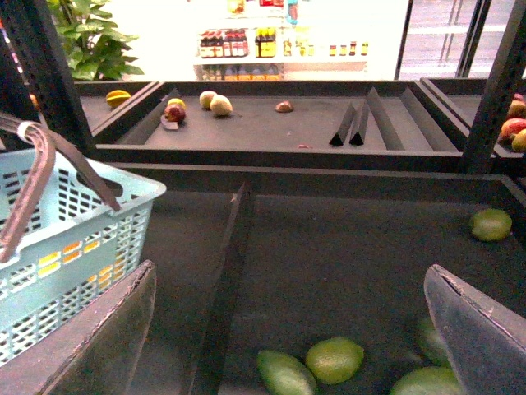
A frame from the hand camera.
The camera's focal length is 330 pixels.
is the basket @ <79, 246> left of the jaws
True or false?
true

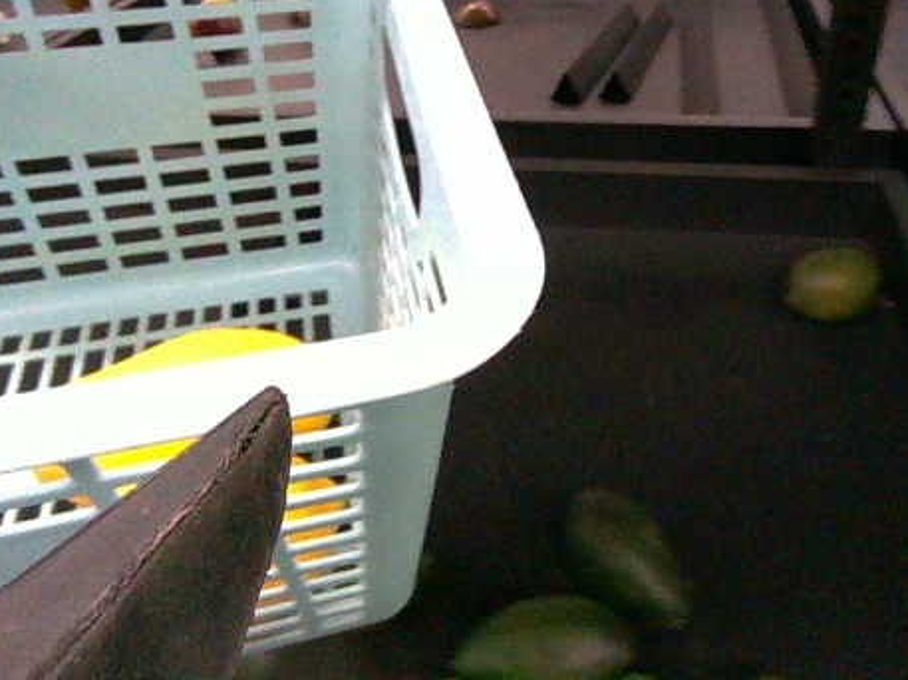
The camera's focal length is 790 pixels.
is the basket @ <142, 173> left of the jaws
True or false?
true

